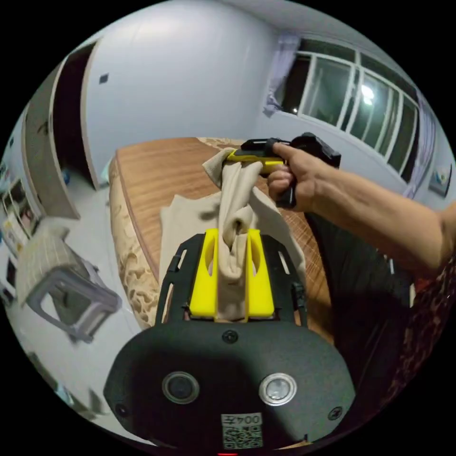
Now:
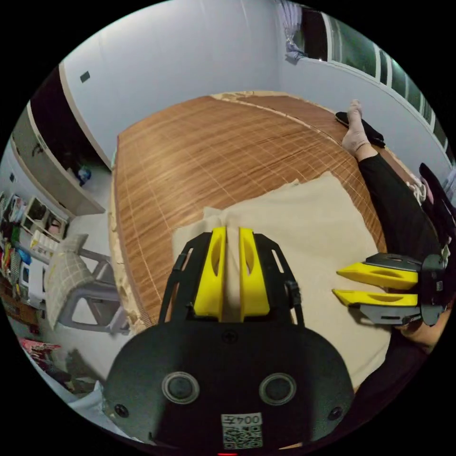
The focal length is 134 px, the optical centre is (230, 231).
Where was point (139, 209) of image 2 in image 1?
[149, 206]
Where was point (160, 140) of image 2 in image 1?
[159, 165]
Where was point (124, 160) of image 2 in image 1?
[127, 172]
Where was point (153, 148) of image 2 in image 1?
[154, 170]
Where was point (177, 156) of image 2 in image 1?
[175, 180]
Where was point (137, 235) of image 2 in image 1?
[148, 221]
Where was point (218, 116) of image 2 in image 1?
[203, 157]
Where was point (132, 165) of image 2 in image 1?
[136, 177]
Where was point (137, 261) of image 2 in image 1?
[148, 235]
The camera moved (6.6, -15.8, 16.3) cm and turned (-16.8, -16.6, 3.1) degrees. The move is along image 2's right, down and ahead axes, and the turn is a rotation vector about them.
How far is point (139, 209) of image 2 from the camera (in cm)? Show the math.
Match in image 1: (149, 206)
Lens distortion: too large to triangulate
Depth ≈ 31.6 cm
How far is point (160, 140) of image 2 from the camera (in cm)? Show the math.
Match in image 1: (159, 165)
Lens distortion: too large to triangulate
Depth ≈ 50.9 cm
